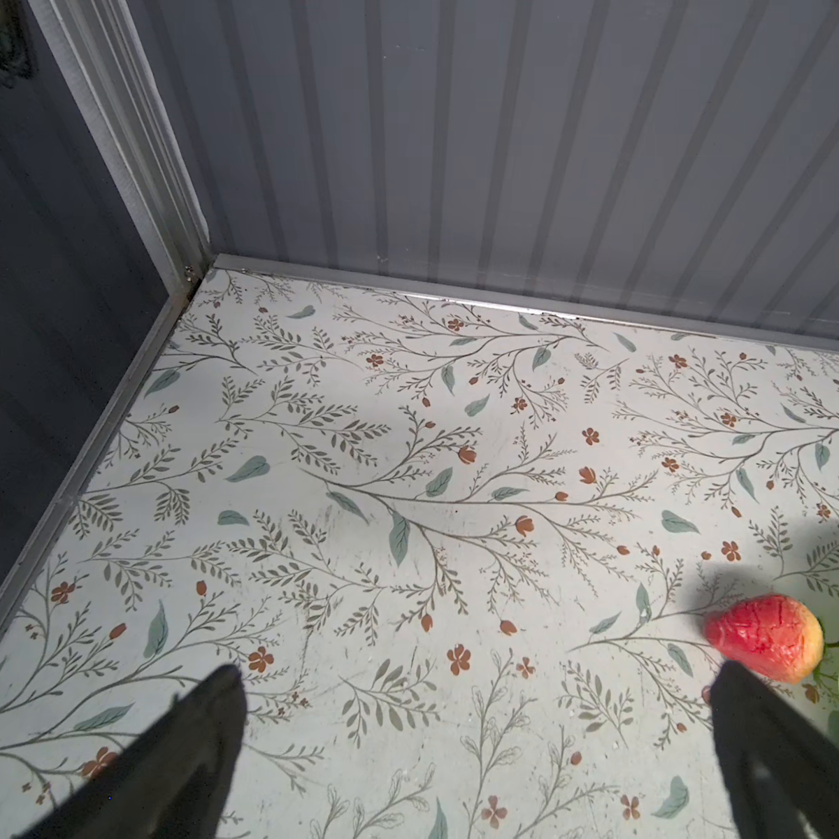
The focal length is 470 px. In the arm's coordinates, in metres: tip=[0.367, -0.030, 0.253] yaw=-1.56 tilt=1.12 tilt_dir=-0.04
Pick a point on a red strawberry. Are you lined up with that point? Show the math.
Red strawberry: at (763, 640)
Spot straight below the gripper: (430, 769)
Error right in the image ≈ 0.211 m
Error up in the image ≈ 0.062 m
Image right, in the arm's axes = (cos(yaw), sin(yaw)) = (cos(-1.56), sin(-1.56)) = (0.011, -1.000)
Image up, in the arm's axes = (-sin(yaw), cos(yaw)) = (1.000, 0.011)
Move = error right * image right + error up * image up = 0.211 * (0.011, -1.000) + 0.062 * (1.000, 0.011) = (0.064, -0.210) m
Target = tip + move = (0.367, -0.030) + (0.064, -0.210) = (0.431, -0.240) m
Length of the move = sqrt(0.064^2 + (-0.210)^2) = 0.220 m
Lined up (within 0.02 m)? 0.220 >= 0.02, so no
